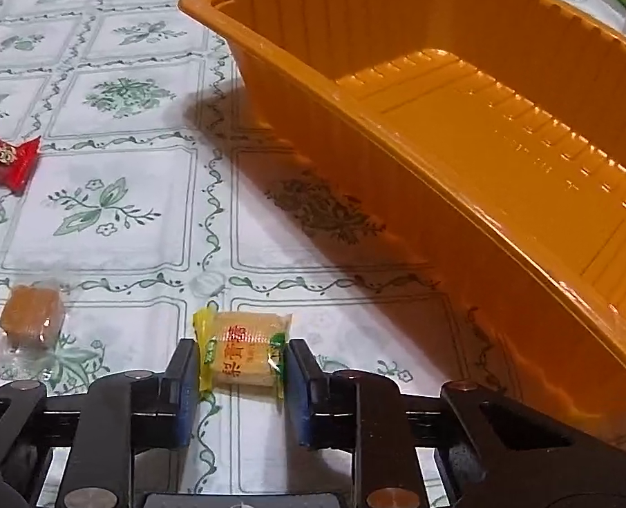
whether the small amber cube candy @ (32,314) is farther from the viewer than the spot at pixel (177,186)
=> nope
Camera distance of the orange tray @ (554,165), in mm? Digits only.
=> 261
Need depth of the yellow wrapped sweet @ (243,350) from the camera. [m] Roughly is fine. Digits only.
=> 0.15
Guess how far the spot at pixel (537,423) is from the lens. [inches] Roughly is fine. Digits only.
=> 3
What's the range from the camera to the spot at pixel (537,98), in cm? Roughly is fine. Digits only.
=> 30
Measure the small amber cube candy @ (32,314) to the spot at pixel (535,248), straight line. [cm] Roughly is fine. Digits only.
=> 17
